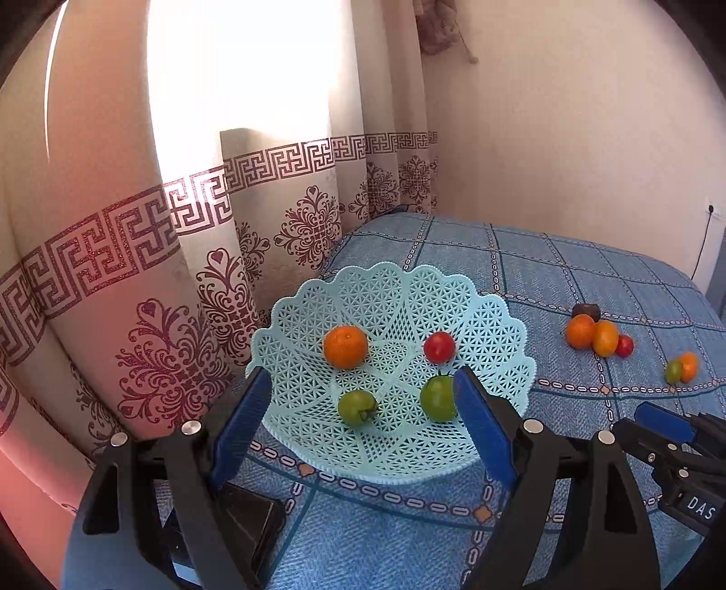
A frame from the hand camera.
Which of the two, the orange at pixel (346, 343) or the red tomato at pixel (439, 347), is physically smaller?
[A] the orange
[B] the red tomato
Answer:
B
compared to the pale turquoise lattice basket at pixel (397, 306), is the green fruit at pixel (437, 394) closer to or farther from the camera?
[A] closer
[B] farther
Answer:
A
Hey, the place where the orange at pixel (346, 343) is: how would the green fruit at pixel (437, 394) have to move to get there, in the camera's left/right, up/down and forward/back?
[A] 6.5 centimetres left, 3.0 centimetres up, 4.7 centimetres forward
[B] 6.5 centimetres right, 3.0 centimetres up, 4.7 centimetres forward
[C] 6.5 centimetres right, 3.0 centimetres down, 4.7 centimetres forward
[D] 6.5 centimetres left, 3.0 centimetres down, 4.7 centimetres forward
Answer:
A
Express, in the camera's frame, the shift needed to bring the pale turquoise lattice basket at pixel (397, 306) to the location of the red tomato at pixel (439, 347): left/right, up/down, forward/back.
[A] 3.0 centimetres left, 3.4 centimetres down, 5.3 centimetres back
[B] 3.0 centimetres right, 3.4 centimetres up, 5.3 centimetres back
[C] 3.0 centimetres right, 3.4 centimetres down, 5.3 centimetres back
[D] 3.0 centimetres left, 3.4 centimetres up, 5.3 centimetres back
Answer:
C
